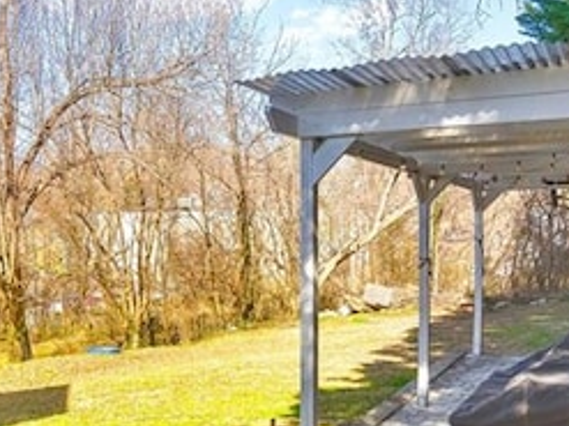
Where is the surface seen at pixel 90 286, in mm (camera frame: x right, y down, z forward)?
(-3256, 1247, 12170)

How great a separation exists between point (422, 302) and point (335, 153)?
3016 mm

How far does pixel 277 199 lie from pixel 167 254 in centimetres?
264

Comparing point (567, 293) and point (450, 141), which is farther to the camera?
point (567, 293)

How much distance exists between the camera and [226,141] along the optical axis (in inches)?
534

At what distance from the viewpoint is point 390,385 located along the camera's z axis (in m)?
7.67

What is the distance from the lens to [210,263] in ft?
43.9

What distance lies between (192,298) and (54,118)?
13.6 feet

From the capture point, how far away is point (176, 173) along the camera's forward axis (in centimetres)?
1250

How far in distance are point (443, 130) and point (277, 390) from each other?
13.2 feet

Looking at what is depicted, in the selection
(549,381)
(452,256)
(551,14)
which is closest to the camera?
(549,381)

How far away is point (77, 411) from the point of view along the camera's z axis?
23.0ft

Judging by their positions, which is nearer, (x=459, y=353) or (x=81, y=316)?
(x=459, y=353)

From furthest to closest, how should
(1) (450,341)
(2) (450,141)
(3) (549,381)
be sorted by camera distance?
(1) (450,341) → (2) (450,141) → (3) (549,381)

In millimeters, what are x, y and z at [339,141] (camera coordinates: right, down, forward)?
(321, -419, 4527)

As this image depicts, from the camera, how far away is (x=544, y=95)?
4.12 meters

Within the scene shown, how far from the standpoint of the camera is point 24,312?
11.0m

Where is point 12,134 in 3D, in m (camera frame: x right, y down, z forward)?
(-3.97, -1.13, 10.64)

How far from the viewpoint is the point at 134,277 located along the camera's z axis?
12308mm

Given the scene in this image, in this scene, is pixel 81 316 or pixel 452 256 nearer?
pixel 81 316

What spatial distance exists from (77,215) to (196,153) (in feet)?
8.10

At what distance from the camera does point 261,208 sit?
46.2 feet

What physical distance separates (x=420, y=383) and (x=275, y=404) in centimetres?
138
